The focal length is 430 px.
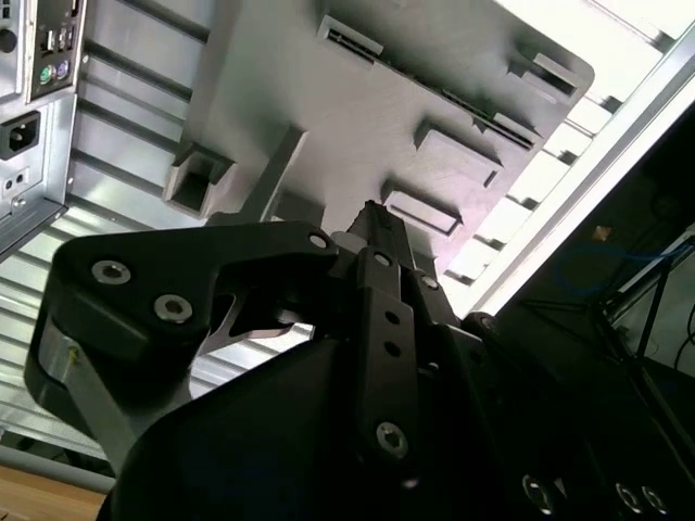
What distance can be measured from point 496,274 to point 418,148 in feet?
0.437

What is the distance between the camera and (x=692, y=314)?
48.68 inches

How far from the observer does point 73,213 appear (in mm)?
338

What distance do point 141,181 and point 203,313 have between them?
28.1cm

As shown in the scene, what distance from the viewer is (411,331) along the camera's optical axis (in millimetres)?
96

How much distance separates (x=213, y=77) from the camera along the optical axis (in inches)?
10.58

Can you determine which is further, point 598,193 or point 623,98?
point 598,193

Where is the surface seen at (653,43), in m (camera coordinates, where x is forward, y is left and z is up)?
(0.248, -0.179, 0.124)

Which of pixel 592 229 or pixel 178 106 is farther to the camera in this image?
pixel 592 229

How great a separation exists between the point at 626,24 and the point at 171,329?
0.292m

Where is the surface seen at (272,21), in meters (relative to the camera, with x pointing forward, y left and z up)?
(0.248, 0.043, 0.137)

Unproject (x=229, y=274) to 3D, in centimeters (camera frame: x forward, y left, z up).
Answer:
(9.5, 2.6, -0.4)

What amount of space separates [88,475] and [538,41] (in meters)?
1.059

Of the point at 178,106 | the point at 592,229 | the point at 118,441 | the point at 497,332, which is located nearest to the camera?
the point at 118,441

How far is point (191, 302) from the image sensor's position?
0.080 metres

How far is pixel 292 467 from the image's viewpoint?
0.207 ft

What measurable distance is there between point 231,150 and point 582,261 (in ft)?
3.968

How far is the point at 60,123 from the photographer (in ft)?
0.937

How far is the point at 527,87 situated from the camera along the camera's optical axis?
26.0cm

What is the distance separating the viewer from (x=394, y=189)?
291 millimetres

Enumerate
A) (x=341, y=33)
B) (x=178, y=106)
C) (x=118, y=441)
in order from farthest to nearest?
1. (x=178, y=106)
2. (x=341, y=33)
3. (x=118, y=441)

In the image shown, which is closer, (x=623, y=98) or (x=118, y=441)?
(x=118, y=441)
